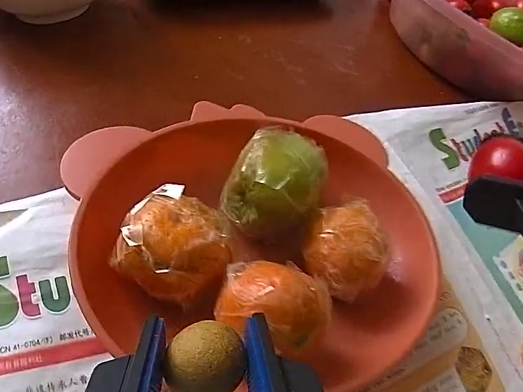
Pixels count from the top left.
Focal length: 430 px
Q: teleop here, will the wrapped green fruit at [274, 184] fit between the pads at 3.7 inches open?
A: yes
Q: What depth would a depth sensor at the camera report for the wrapped green fruit at [274, 184]?
A: 6.6 inches
Q: How far is the orange plate from me, looking through this camera?
A: 7.3 inches
Q: From this vantage point, how far off is the small brown-green round fruit at [203, 363]?
A: 4.2 inches
